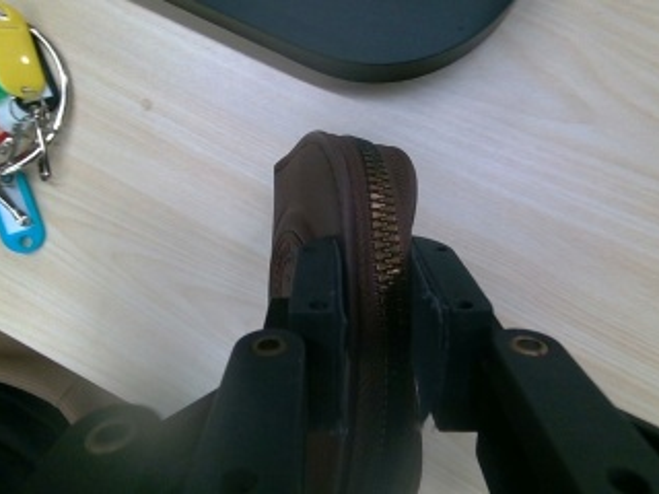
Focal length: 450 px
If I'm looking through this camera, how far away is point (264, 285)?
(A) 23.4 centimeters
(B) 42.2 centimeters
A
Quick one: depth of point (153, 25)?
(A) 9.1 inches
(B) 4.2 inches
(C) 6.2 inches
A
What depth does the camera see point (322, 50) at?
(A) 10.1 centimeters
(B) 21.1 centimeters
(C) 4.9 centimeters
B
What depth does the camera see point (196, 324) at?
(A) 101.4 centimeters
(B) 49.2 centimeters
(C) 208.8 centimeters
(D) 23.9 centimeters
D
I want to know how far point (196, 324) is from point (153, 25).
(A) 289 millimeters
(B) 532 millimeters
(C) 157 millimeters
C
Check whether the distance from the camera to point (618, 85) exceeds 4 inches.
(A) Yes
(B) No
A
